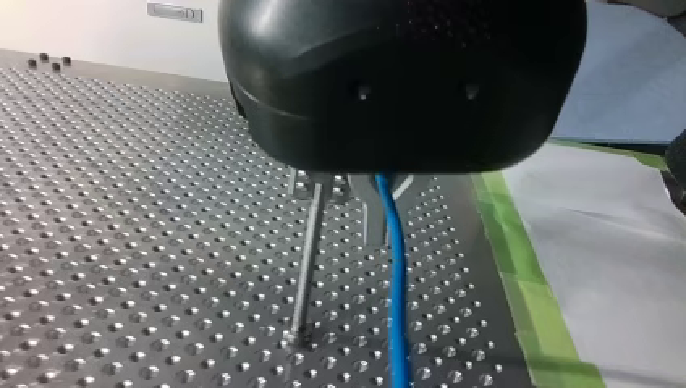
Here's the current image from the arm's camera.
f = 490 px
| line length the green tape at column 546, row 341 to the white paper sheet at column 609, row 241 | 213 millimetres |
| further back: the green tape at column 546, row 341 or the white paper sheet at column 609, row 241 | the white paper sheet |
